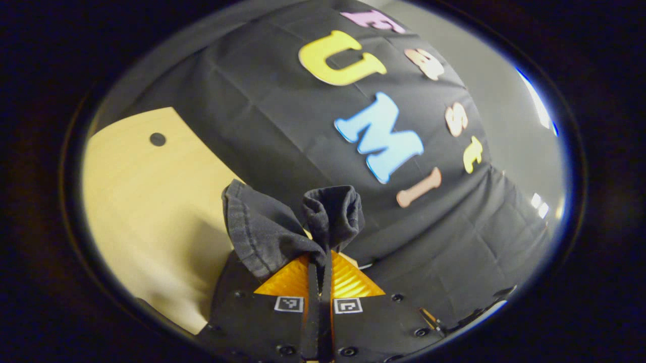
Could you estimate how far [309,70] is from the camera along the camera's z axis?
0.538 meters

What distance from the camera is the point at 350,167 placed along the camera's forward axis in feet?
2.330

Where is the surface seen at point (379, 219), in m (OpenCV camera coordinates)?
(0.325, 0.226, 0.851)

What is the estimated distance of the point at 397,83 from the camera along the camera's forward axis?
0.584 metres

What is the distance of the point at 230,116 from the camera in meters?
0.588

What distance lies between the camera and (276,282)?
3.25 inches

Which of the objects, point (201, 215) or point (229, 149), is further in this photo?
point (229, 149)

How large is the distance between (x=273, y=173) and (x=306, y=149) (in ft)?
0.615

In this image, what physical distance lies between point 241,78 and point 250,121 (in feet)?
0.873

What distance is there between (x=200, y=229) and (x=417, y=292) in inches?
42.20

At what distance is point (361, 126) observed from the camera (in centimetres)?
64.9

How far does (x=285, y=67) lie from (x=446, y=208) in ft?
4.374

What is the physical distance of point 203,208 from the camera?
13.38 inches

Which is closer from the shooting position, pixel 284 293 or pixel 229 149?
pixel 284 293

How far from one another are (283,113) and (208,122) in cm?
39.5

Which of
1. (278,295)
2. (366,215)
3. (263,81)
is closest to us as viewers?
(278,295)

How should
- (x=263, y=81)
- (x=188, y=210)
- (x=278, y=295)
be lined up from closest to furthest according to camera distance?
(x=278, y=295)
(x=188, y=210)
(x=263, y=81)

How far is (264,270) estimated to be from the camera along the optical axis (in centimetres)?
10.2

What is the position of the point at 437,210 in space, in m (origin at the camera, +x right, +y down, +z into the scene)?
(0.776, 0.199, 0.864)

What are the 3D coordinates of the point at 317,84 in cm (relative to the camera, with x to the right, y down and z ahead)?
(-1.9, -48.5, 56.7)

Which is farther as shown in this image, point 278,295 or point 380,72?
point 380,72

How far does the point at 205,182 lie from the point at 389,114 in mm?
800

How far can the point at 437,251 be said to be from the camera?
0.730m
